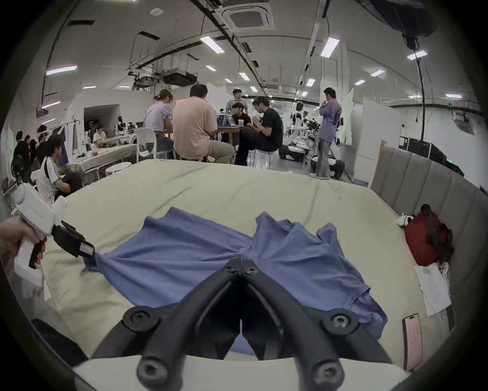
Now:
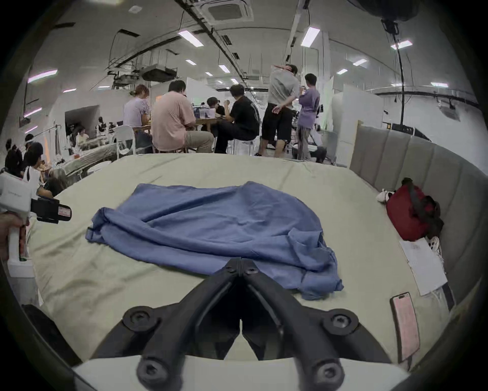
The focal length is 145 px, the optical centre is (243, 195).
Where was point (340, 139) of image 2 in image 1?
[358, 153]
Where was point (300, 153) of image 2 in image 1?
[319, 167]
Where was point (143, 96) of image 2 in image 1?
[167, 100]
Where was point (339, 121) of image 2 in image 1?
[358, 134]
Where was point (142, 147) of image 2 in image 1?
[163, 151]
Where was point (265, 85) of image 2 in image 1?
[284, 94]
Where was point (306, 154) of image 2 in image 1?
[326, 168]
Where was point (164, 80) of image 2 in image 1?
[184, 84]
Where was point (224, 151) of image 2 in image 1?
[245, 161]
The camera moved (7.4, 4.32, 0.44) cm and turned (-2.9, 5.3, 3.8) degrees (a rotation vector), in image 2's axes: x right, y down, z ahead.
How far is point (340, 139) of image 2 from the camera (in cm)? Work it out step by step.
Match in image 1: (358, 153)
Lens distortion: too large to triangulate
Estimated depth ≈ 236.5 cm
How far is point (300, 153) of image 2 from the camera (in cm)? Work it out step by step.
Match in image 1: (319, 167)
Lens distortion: too large to triangulate
Estimated depth ≈ 231.9 cm
